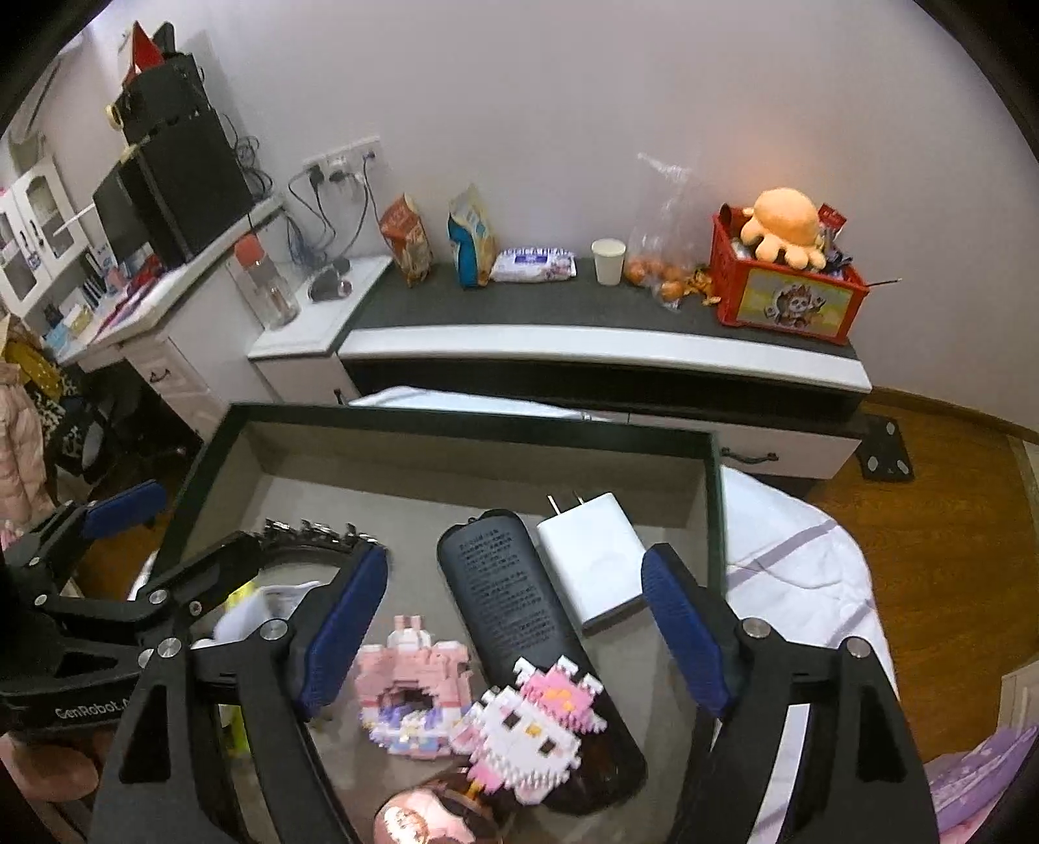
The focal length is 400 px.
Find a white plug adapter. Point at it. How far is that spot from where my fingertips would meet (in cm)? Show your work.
Where the fingertips would meet: pixel (515, 555), depth ~ 12.9 cm
White plug adapter: pixel (593, 549), depth ~ 16.6 cm
Forward = object depth - fingertip depth = 16.6 - 12.9 = 3.7 cm
Right of the fingertips ~ 3.4 cm
Down from the fingertips ~ 0.8 cm
Total distance = sqrt(forward**2 + right**2 + down**2) = sqrt(3.7**2 + 3.4**2 + 0.8**2) = 5.1 cm
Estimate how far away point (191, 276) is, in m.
0.646
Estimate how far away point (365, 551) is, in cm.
10.3
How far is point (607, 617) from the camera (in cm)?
16.9
